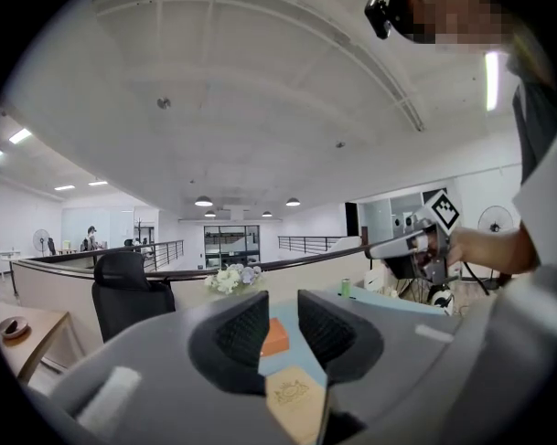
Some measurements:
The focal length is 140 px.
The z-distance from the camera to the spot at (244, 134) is 281.0 centimetres.
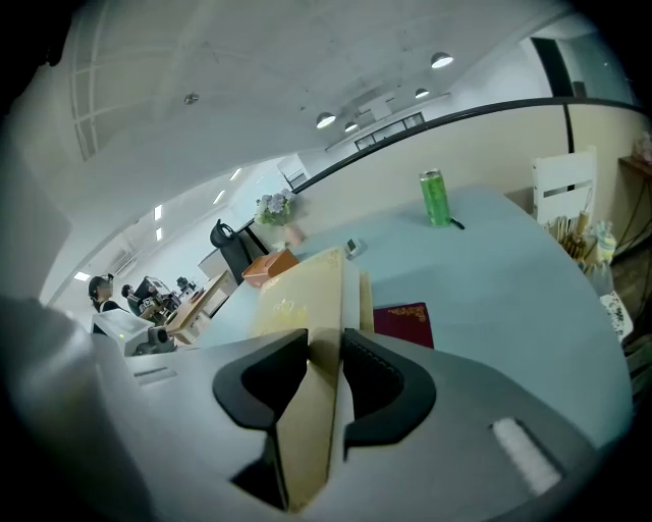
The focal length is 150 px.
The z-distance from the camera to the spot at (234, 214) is 596.5 centimetres.
